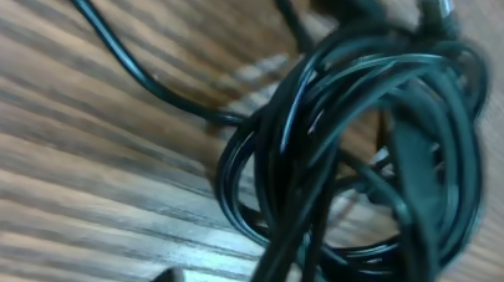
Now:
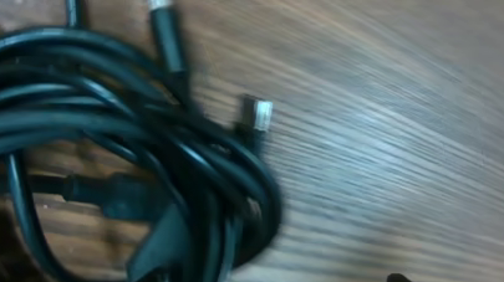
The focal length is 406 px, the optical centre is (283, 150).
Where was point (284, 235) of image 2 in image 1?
hidden
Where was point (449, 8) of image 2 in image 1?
out of view
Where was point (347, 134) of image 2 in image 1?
hidden
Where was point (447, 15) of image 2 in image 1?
out of view
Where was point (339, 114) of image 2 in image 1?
hidden
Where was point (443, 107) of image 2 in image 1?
out of view
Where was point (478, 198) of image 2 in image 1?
out of view
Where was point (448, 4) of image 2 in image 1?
out of view
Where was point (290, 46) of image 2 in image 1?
out of view
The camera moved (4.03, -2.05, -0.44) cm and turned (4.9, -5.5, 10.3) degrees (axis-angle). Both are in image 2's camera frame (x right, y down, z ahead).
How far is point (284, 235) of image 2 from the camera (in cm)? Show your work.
In image 1: hidden, so can't triangulate
Depth by eye: about 14.8 cm
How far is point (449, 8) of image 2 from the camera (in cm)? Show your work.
In image 1: out of view, so can't triangulate
Depth by eye: about 15.5 cm
